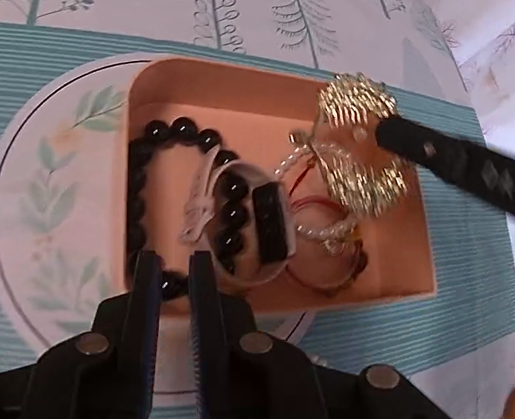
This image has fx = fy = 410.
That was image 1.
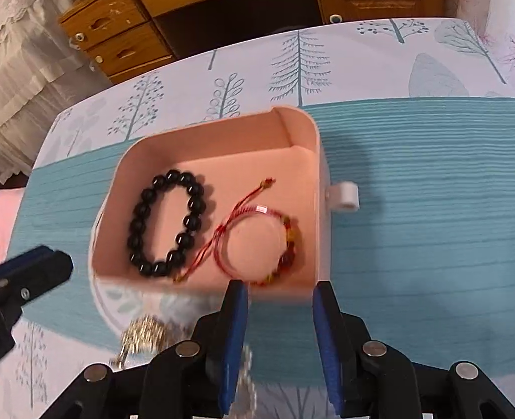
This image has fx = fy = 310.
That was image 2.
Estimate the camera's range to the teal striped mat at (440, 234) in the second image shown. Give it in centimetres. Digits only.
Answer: 18.6
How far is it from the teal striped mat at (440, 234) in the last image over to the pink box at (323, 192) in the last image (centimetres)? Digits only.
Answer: 9.2
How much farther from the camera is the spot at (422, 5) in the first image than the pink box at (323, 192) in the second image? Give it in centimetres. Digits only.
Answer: 24.9
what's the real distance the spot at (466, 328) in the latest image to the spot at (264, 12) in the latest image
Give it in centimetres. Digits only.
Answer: 87.2
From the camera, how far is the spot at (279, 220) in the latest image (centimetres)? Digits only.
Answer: 22.9
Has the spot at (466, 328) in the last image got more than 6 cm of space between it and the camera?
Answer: Yes.
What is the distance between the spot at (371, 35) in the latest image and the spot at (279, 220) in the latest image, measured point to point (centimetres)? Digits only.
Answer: 24.4
